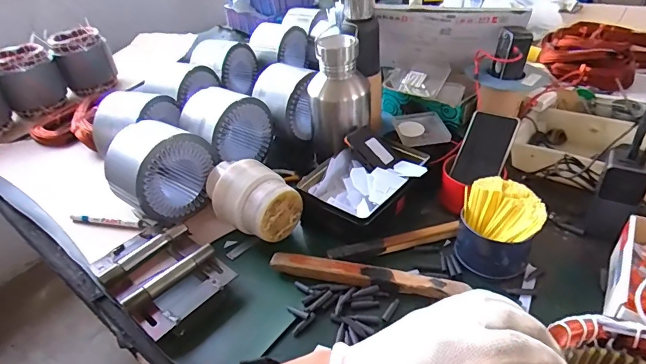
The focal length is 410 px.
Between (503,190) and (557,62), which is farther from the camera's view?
(557,62)

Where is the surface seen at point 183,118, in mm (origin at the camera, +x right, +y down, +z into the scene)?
(-264, -121, 782)

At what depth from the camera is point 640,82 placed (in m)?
1.067

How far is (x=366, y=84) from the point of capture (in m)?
0.795

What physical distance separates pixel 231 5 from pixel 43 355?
1.456 metres

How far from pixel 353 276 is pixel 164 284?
0.851 feet

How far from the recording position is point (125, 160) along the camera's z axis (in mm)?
693

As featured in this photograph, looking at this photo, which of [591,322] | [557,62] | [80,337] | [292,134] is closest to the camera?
[591,322]

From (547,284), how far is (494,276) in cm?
7.2

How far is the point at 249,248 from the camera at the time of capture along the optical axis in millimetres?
671

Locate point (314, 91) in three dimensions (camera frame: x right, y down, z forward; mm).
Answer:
(-16, -177, 807)

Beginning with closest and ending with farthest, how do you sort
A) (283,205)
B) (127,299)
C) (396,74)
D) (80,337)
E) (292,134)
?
(127,299) → (283,205) → (292,134) → (396,74) → (80,337)

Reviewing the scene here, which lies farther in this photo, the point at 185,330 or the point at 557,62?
the point at 557,62

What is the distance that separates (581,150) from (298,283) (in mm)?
638

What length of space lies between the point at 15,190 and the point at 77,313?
0.832 meters

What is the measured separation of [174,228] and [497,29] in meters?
0.694

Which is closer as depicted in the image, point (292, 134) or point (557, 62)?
point (292, 134)

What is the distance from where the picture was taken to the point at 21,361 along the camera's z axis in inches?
56.54

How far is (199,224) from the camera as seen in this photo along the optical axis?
0.730m

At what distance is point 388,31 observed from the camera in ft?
3.175

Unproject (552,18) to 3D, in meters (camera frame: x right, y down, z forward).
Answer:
(0.723, -0.516, 1.303)

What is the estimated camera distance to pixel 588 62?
40.65 inches

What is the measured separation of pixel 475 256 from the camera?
579 mm
